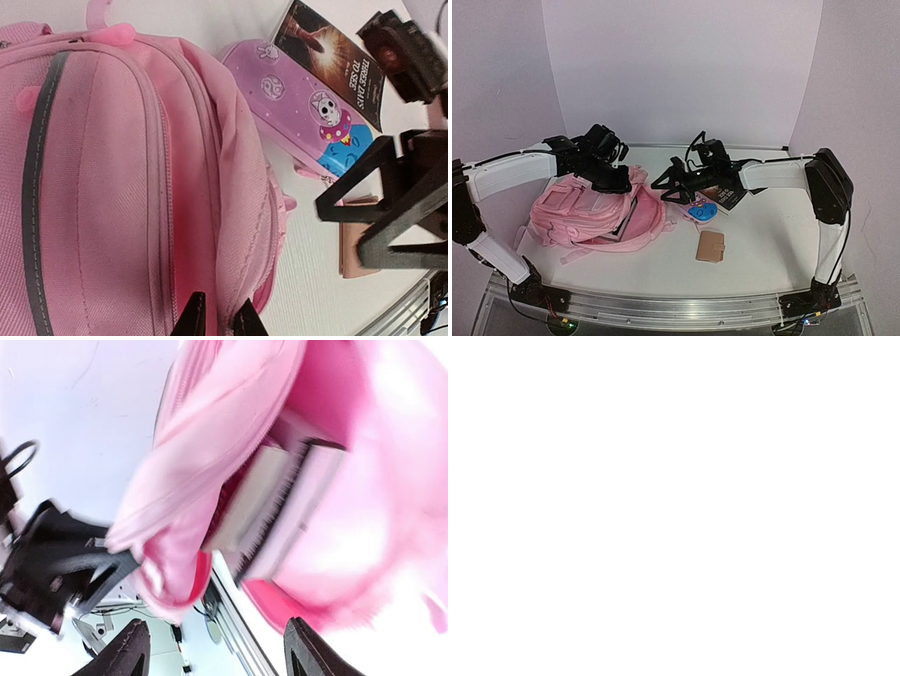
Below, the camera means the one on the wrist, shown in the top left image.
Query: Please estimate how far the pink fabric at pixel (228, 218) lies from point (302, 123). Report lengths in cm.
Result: 21.3
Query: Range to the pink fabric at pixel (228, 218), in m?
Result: 0.092
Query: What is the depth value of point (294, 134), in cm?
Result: 27.3
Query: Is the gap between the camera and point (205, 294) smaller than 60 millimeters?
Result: No
